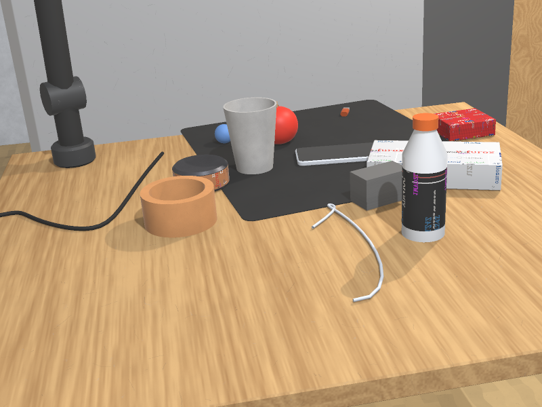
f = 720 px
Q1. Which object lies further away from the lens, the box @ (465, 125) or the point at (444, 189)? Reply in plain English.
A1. Between the box @ (465, 125) and the point at (444, 189), the more distant from the lens is the box @ (465, 125).

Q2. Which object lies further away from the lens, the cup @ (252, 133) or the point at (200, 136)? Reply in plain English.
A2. Between the cup @ (252, 133) and the point at (200, 136), the more distant from the lens is the point at (200, 136).

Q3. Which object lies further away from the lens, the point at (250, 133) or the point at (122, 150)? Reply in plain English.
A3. Between the point at (250, 133) and the point at (122, 150), the more distant from the lens is the point at (122, 150).

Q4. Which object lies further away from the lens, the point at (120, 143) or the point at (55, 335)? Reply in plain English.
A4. Between the point at (120, 143) and the point at (55, 335), the more distant from the lens is the point at (120, 143).

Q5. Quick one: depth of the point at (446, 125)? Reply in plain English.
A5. The scene depth at the point at (446, 125) is 1.2 m.

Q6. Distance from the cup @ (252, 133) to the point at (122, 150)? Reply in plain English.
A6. Taking depth into account, the point at (122, 150) and the cup @ (252, 133) are 0.3 m apart.

